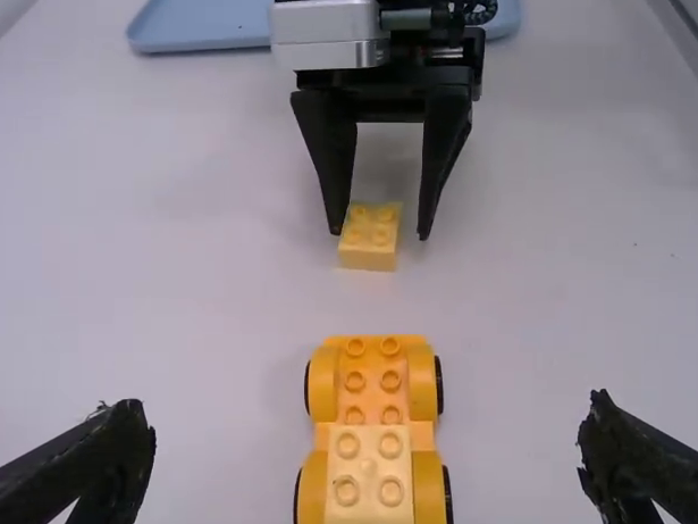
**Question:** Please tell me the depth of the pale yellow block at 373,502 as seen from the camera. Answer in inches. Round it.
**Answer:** 6

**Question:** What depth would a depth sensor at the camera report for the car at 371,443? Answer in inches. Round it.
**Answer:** 7

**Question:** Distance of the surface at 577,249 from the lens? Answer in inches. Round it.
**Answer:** 10

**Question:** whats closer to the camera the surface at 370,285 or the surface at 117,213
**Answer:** surface at 370,285

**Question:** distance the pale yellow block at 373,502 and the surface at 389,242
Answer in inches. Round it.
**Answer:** 5

